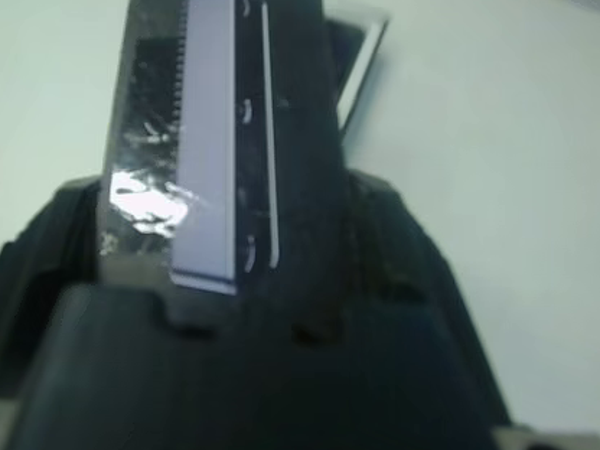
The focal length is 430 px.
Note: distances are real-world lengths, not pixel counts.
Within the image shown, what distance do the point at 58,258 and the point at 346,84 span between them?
0.187 meters

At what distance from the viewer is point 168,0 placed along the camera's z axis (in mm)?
109

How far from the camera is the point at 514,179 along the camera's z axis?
0.238m

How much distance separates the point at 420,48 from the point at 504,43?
5.4 cm

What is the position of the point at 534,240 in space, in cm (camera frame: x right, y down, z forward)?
(10.7, 0.7, 22.2)

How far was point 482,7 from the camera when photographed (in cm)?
31.0

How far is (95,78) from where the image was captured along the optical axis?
0.233 meters

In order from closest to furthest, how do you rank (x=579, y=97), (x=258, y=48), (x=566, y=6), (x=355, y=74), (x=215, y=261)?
(x=215, y=261)
(x=258, y=48)
(x=355, y=74)
(x=579, y=97)
(x=566, y=6)

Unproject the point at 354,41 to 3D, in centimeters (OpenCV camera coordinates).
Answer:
(2.9, -10.2, 24.4)

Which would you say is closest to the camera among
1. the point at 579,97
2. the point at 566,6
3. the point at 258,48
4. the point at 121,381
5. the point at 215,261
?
the point at 121,381

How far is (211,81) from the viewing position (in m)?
0.100

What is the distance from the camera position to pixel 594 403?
0.188m

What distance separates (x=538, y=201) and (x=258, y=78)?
18.3 cm

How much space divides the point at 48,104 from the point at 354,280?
8.55 inches

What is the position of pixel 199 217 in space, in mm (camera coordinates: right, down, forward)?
(-20, -2, 85)

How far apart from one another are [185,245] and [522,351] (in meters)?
0.165

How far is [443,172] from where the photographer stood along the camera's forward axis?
0.770 feet

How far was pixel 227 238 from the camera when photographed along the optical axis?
0.084m

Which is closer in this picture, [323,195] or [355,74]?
[323,195]

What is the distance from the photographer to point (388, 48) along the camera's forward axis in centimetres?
27.9

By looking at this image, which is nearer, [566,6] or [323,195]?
[323,195]

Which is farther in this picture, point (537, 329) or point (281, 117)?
point (537, 329)

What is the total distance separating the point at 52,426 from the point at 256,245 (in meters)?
0.050
